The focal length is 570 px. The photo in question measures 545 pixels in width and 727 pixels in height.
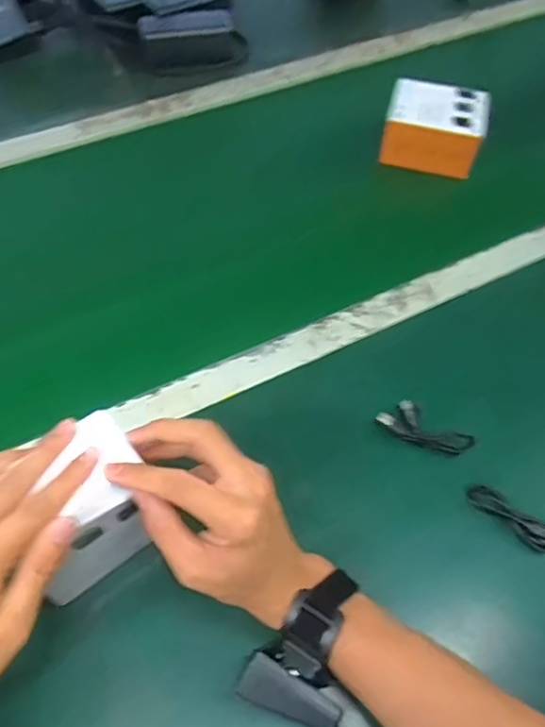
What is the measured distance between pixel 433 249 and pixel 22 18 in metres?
0.702

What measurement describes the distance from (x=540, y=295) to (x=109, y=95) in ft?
2.116

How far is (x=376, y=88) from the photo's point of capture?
928 millimetres

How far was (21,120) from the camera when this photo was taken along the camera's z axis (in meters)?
0.809

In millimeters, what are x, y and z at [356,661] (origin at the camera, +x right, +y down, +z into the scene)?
(55, 193, 368)

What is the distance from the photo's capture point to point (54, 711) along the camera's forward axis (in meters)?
0.394

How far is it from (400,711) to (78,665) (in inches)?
8.95

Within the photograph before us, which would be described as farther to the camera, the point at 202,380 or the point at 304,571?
the point at 202,380

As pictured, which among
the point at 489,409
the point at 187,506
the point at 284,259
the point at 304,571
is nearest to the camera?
the point at 187,506

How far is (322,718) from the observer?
1.193 feet

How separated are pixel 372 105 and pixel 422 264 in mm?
273

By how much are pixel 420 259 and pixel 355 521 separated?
55.3cm

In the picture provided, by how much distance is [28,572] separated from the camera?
0.327 metres

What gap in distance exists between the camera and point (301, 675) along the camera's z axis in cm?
37.2

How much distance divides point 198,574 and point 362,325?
0.319 m

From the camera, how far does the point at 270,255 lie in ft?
3.888

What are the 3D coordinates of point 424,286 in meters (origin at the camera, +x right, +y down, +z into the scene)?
(0.161, -0.081, 0.600)

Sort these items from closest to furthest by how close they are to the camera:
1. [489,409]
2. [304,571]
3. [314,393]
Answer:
[304,571] < [314,393] < [489,409]

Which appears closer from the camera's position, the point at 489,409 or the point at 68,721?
the point at 68,721

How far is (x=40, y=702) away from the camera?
0.395 metres

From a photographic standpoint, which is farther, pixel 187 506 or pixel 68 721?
pixel 68 721

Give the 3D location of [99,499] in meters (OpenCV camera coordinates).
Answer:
(-0.108, 0.085, 0.354)

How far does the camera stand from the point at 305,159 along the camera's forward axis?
1.044 metres
